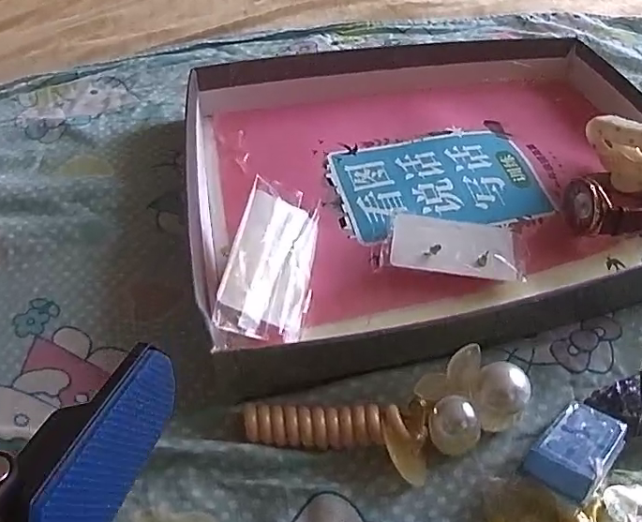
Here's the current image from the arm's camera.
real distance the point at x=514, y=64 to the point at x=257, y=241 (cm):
26.6
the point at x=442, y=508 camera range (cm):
21.2
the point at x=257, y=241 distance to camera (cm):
26.7
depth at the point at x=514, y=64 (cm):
40.7
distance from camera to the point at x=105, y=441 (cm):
8.9
